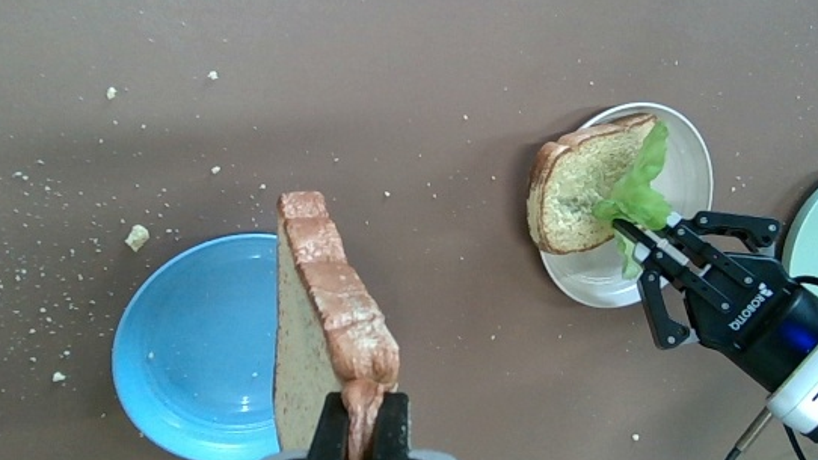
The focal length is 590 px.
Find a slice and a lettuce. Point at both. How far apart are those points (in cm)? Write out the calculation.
Slice: at (575, 169), depth ≈ 48.4 cm
Lettuce: at (633, 199), depth ≈ 46.9 cm
Difference in the image plane ≈ 4.9 cm
Depth difference = 48.4 - 46.9 = 1.5 cm
Distance = √(difference in the image plane² + depth difference²) = √(4.9² + 1.5²) = 5.1 cm
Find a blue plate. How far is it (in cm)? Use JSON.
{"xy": [193, 350], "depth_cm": 45.7}
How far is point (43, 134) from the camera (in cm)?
39.1
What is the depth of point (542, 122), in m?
0.516
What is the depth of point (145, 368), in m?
0.444
